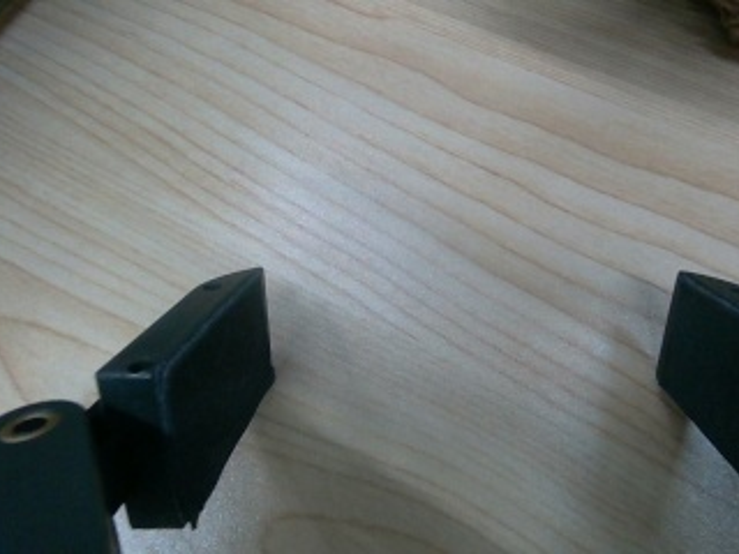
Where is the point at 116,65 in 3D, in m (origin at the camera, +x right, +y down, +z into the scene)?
(-0.074, -0.062, 0.154)

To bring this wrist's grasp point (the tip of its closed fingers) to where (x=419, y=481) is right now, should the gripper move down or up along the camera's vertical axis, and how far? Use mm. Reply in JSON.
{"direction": "down", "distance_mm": 34}

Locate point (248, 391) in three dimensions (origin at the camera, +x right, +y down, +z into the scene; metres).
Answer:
(-0.020, 0.019, 0.086)

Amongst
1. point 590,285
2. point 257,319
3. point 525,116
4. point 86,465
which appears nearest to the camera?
point 86,465

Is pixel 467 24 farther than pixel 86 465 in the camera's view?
Yes

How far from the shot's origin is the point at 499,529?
0.092 metres

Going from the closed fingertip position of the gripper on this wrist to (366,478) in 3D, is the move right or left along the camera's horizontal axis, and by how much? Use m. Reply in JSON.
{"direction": "left", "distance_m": 0.020}

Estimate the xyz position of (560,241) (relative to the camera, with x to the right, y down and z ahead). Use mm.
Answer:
(46, -9, 116)

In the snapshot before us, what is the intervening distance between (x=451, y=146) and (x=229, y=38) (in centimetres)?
7.8

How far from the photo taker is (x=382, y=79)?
144 mm

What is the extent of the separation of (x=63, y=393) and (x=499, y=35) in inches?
5.83

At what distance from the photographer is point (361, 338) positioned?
0.365ft

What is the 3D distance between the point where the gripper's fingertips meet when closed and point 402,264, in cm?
1.6

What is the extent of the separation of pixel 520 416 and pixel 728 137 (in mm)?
95

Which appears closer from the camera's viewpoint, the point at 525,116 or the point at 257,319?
the point at 257,319

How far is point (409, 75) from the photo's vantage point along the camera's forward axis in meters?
0.143

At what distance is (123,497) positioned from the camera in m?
0.066

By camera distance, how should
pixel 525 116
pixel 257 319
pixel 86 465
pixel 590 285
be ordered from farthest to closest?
pixel 525 116, pixel 590 285, pixel 257 319, pixel 86 465

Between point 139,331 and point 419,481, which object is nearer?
point 419,481

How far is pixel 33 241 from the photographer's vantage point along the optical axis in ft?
0.428

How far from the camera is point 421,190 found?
0.413ft

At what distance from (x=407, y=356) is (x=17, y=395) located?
8.4cm

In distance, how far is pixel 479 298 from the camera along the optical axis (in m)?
0.112

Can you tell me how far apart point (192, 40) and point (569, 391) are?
5.74 inches

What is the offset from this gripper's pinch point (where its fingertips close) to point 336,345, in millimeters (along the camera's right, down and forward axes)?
(-26, 9, 0)

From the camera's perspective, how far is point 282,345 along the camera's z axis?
113 millimetres

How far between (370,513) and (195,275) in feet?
0.218
